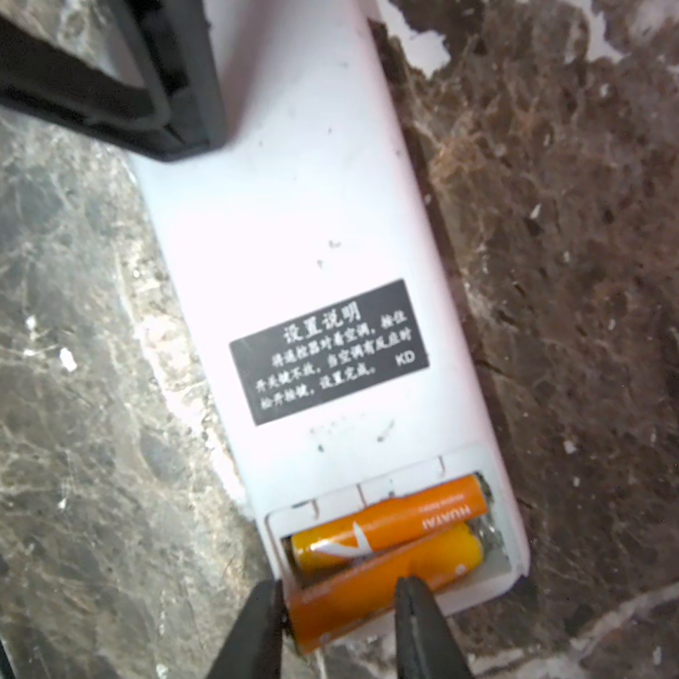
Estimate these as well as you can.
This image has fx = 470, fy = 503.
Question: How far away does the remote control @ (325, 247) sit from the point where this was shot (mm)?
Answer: 93

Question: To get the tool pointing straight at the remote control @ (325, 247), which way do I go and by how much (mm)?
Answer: left: 1 and up: 60

